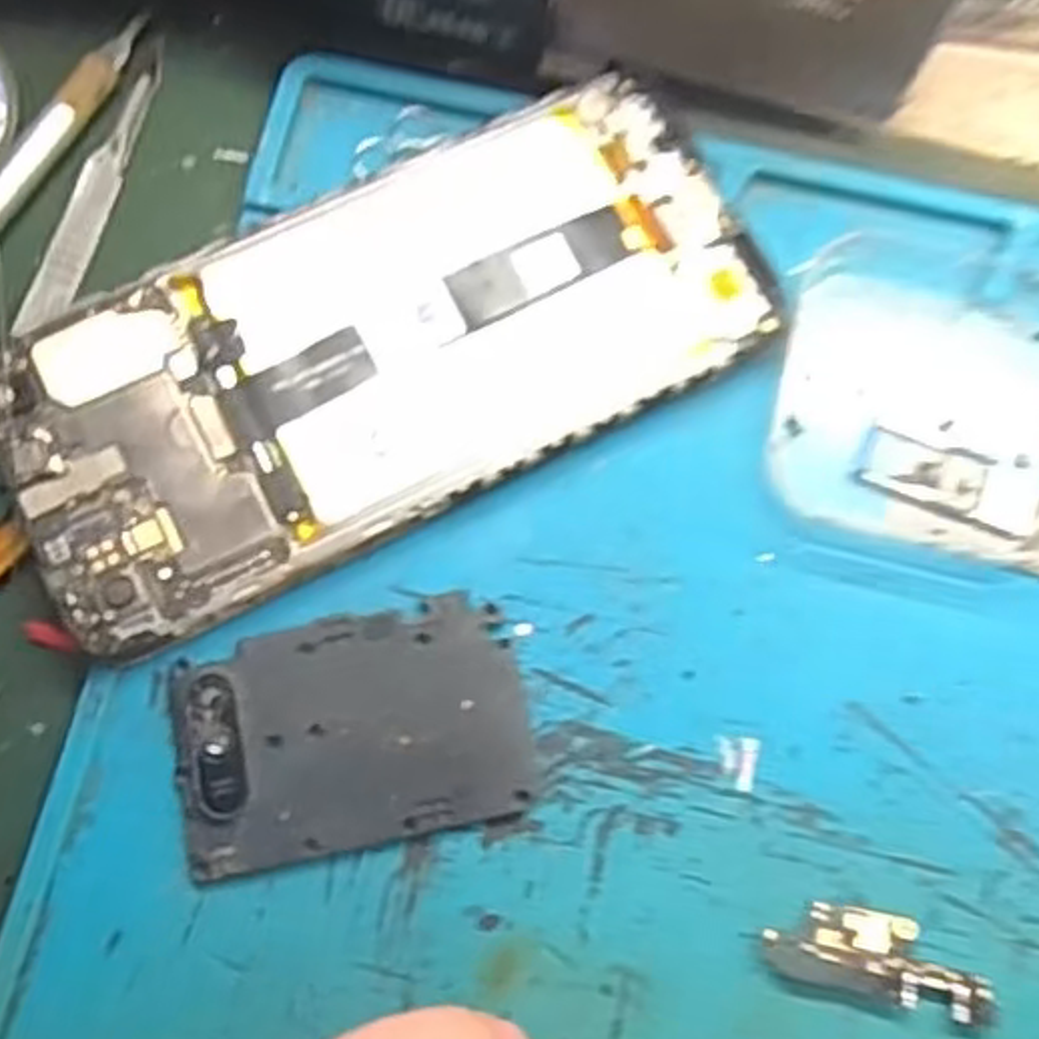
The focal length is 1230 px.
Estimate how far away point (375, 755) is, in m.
0.235
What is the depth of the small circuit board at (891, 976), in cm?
23.0
